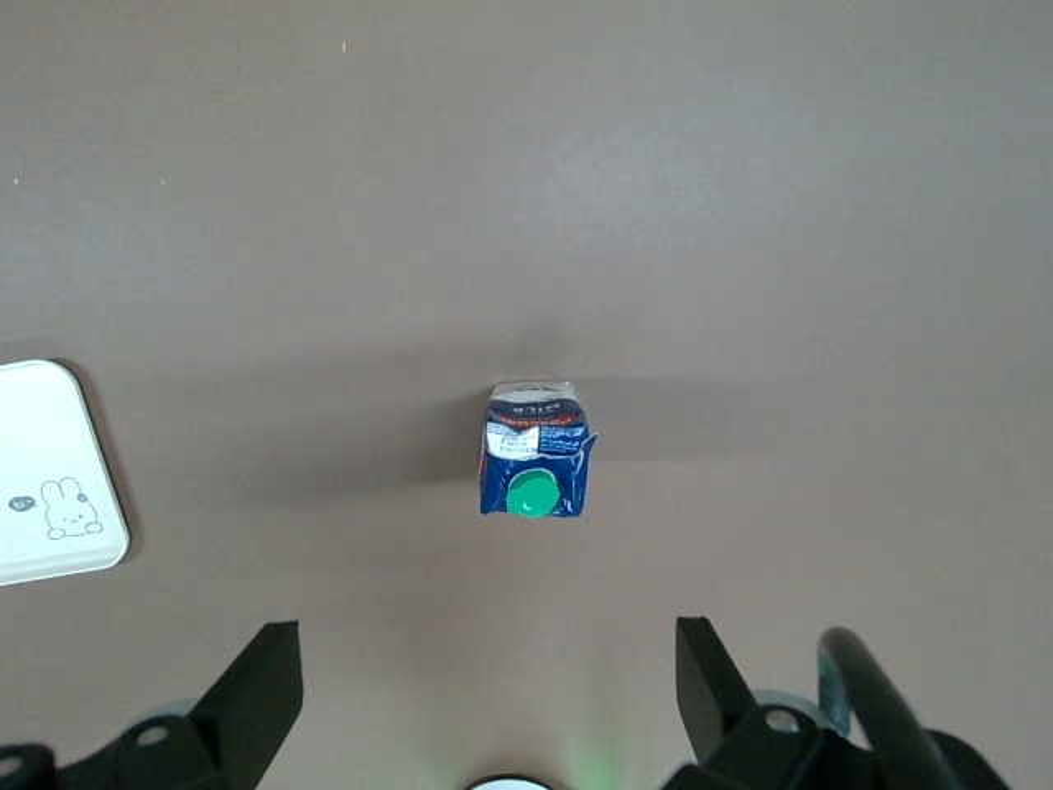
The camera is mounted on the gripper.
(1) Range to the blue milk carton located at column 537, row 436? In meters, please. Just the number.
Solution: 0.407
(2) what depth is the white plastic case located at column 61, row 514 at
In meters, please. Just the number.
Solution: 0.638
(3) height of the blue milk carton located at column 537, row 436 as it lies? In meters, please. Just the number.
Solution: 0.207
